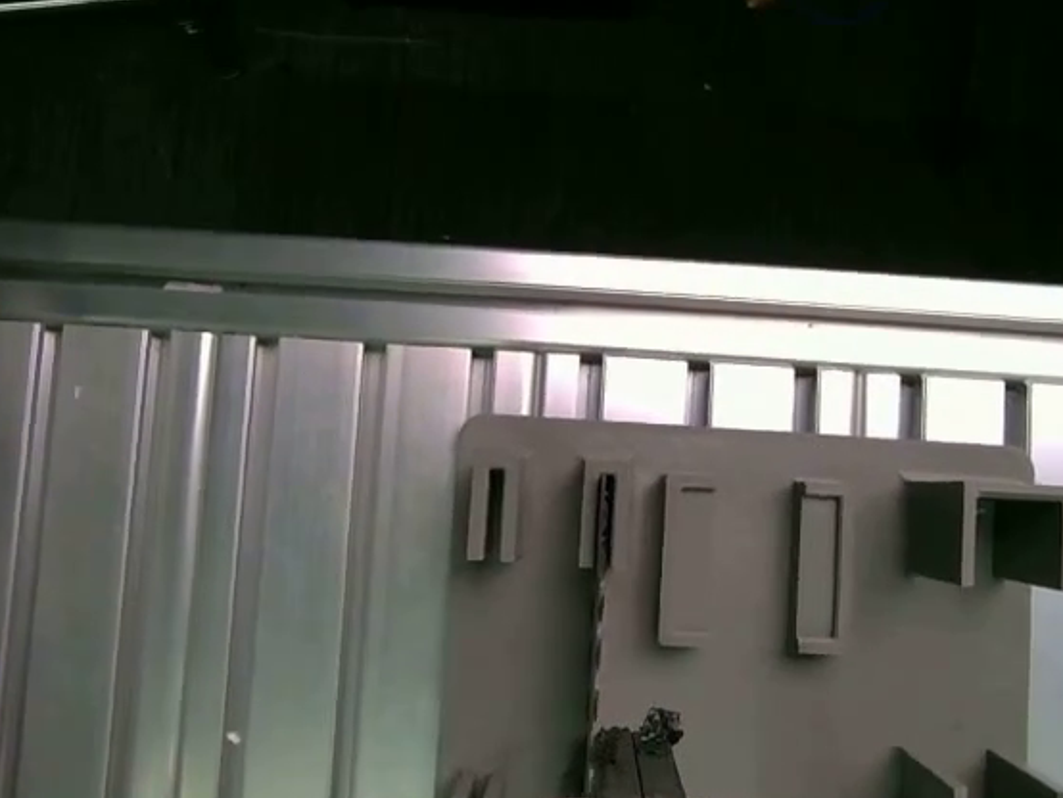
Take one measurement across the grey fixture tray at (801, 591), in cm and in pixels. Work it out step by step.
True size ~ 20.6 cm
Opposite edges: (450, 630), (1027, 665)
Size in pixels = sqrt((1027 - 450)**2 + (665 - 630)**2) = 578 px
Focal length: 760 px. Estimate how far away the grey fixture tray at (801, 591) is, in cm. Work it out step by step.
Depth = focal length * true size / size in pixels = 760 * 20.6 / 578 = 27.1 cm
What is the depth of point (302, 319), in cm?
27.7
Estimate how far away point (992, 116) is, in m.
1.12
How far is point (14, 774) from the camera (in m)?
0.27
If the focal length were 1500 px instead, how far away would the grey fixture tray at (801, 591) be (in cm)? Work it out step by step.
Depth = focal length * true size / size in pixels = 1500 * 20.6 / 578 = 53.5 cm
